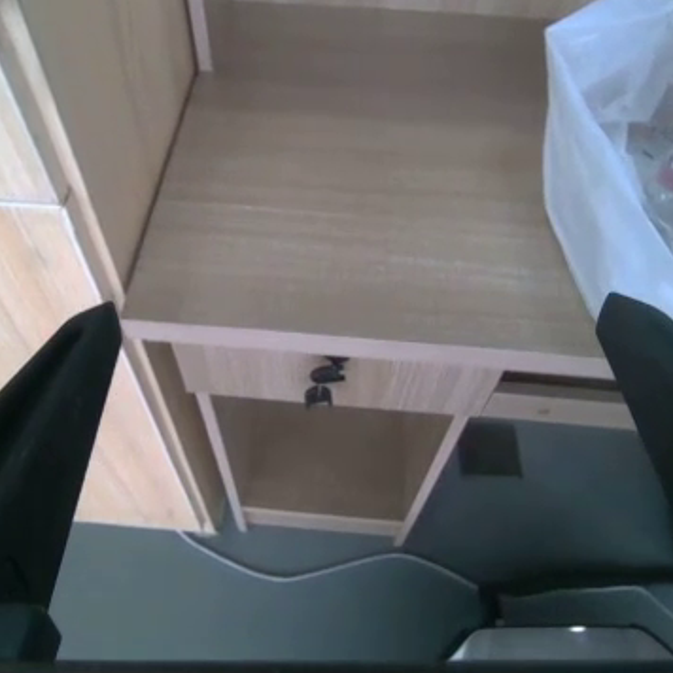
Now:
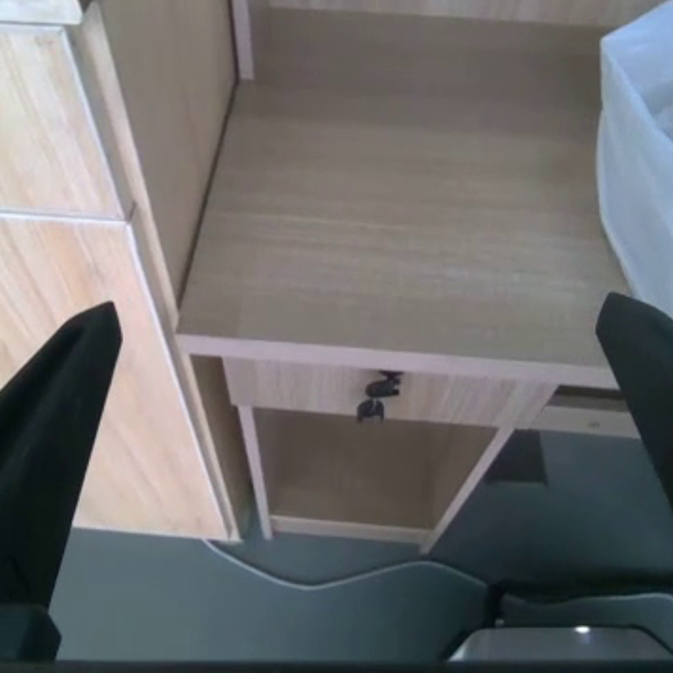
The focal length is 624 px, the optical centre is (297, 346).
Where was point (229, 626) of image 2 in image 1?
[202, 617]
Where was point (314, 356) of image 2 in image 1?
[257, 341]
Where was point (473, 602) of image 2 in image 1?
[445, 593]
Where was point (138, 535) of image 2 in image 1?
[114, 527]
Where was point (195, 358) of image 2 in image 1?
[147, 344]
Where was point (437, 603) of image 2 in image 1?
[409, 595]
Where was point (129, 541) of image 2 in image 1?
[104, 533]
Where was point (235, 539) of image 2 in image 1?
[209, 531]
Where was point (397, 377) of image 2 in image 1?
[343, 362]
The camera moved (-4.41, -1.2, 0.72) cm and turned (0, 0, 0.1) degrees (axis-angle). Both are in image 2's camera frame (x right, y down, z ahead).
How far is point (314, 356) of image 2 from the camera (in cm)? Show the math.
Match in image 1: (257, 341)
Lens distortion: small
With the camera's turn undone = (257, 341) rotated by (0, 0, -0.1) degrees = (257, 341)
Shift in x = 257 - 314 = -57 px
Pixels from centre = 257 - 297 = -40 px
Depth = (focal length · move right - pixels from centre · move ahead) / shift = (624 · (-4.41) - (-40) · 0.72) / (-57) = (-2751.84 - (-28.8)) / (-57) = -2723.04 / (-57) = 47.8 cm
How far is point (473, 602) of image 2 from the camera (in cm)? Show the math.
Match in image 1: (445, 593)
Lens distortion: small
With the camera's turn undone = (445, 593) rotated by (0, 0, -0.1) degrees = (445, 593)
Shift in x = 445 - 473 = -28 px
Pixels from centre = 445 - 297 = 148 px
Depth = (focal length · move right - pixels from centre · move ahead) / shift = (624 · (-4.41) - 148 · 0.72) / (-28) = (-2751.84 - 106.56) / (-28) = -2858.4 / (-28) = 102.1 cm
